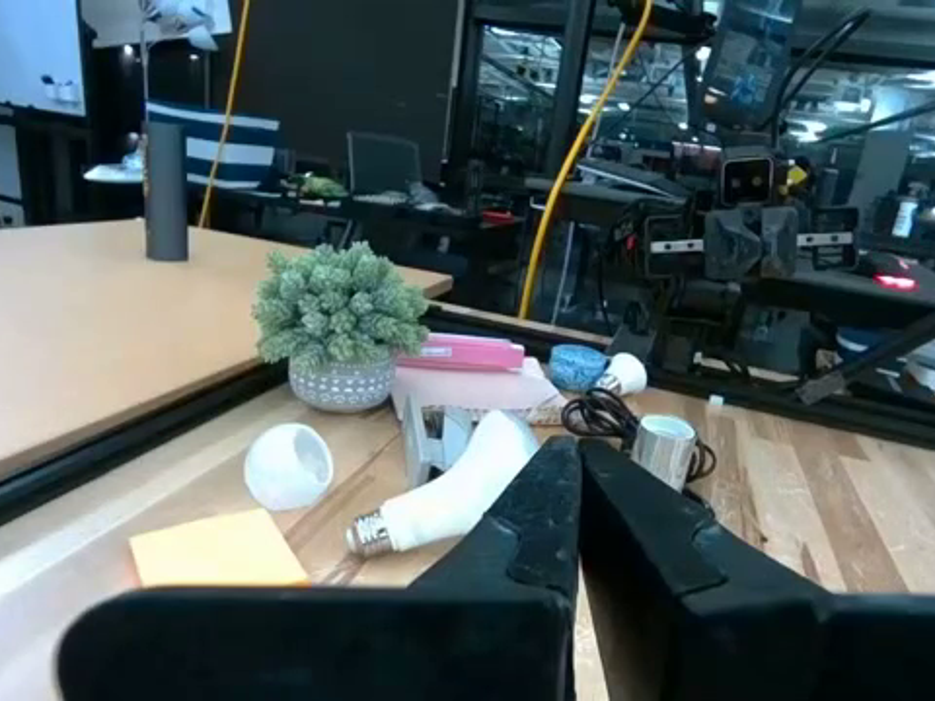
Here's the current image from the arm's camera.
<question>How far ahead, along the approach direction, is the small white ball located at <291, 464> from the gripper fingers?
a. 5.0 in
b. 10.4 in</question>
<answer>b</answer>
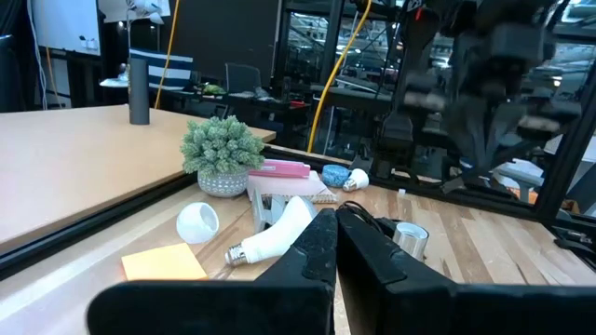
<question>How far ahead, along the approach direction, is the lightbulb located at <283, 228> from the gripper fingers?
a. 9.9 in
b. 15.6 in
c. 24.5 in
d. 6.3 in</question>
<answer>a</answer>
